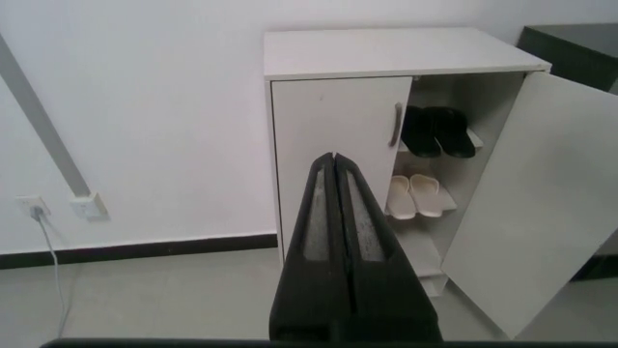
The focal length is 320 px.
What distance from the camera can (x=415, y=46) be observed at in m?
0.557

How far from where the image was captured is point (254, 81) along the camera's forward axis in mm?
718

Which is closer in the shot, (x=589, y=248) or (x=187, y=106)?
(x=589, y=248)

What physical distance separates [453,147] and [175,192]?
72.1cm

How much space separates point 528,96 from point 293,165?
1.385 ft

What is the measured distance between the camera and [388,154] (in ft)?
1.889

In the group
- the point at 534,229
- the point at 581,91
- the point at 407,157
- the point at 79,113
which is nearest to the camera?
the point at 581,91

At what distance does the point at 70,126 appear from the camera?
28.88 inches

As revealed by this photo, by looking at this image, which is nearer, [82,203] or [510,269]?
[510,269]

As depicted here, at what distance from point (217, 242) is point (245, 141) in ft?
1.282

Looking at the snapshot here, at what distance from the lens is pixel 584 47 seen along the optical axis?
57.9cm

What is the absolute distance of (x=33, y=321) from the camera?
0.892 m

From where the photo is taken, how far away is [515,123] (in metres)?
0.570

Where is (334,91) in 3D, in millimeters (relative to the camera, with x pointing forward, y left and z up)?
(480, -42, 133)

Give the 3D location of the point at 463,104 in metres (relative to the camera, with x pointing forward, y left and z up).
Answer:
(0.735, -0.367, 0.173)

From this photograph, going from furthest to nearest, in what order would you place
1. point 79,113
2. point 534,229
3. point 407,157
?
point 407,157 → point 79,113 → point 534,229

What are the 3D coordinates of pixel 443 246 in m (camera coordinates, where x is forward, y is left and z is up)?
(0.875, -0.380, -0.189)

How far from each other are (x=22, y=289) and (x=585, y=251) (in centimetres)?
141.3

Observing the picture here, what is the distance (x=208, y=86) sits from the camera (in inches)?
28.11

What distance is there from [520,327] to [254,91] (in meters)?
0.796

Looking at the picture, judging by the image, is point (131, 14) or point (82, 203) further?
point (82, 203)

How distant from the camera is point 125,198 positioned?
0.882m

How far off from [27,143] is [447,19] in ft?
3.320
